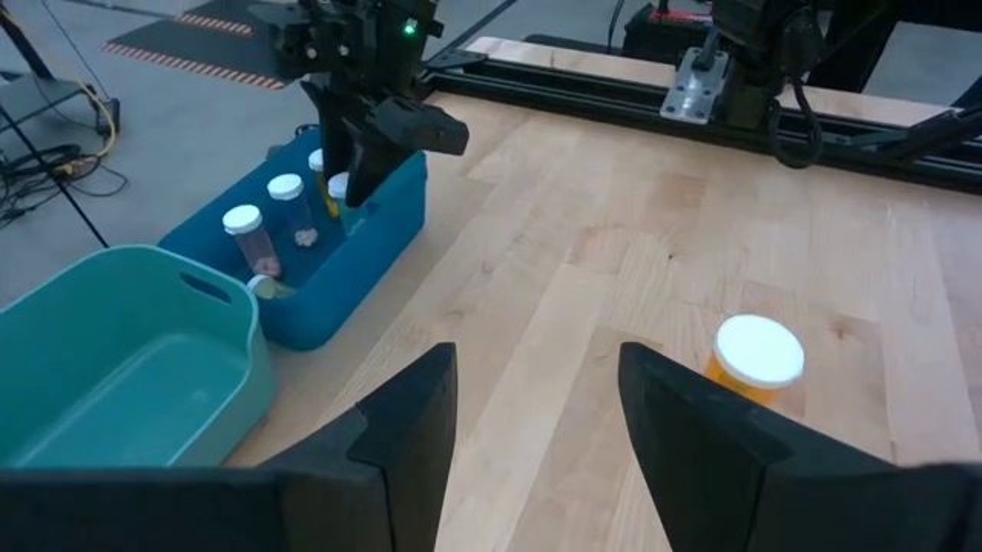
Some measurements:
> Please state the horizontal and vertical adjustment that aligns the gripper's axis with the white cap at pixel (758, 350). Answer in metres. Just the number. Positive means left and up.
[-0.132, -0.071]
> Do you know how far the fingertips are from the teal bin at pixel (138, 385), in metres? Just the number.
0.343
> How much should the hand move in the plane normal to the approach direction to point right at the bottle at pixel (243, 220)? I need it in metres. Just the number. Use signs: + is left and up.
[0.195, -0.026]
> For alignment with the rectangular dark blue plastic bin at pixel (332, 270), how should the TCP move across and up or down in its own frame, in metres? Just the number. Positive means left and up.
[0.120, -0.052]
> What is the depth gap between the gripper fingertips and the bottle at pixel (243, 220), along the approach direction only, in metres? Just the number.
0.258
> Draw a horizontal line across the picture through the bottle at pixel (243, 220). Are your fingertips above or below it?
below
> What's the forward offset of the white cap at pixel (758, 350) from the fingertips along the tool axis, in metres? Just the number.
0.143
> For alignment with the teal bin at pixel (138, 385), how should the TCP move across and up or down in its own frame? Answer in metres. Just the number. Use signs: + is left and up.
[0.254, -0.127]
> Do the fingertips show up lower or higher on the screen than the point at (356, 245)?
lower
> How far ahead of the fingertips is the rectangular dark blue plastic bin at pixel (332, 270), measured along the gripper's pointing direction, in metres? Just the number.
0.218
